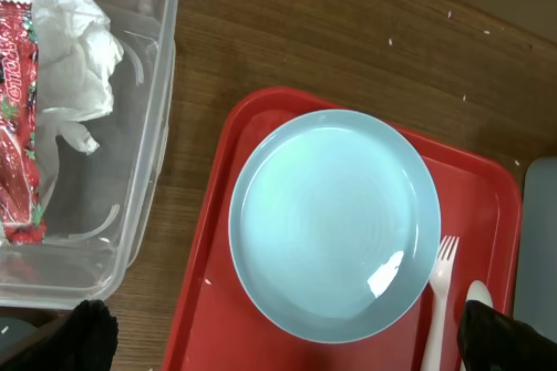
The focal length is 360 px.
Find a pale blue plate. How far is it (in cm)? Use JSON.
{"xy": [334, 224], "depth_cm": 30.3}
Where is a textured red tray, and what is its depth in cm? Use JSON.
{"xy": [231, 352], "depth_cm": 27.6}
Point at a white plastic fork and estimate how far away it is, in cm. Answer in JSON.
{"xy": [440, 278], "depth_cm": 32.7}
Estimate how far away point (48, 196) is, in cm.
22.1
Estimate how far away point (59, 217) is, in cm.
24.5
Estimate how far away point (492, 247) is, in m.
0.35
